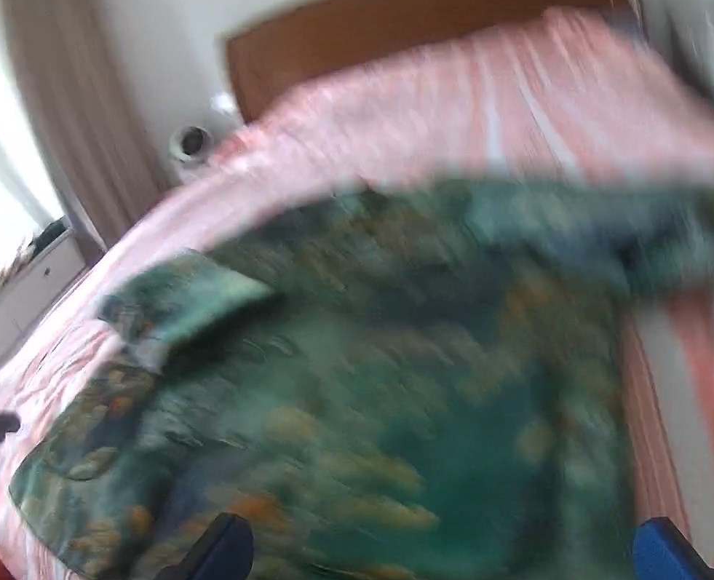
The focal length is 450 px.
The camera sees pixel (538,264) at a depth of 32.2 cm.
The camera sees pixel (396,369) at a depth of 27.9 cm.
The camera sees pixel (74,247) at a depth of 208.0 cm.
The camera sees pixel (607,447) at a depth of 17.4 cm.
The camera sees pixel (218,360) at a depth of 37.3 cm.
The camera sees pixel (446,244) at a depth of 39.7 cm.
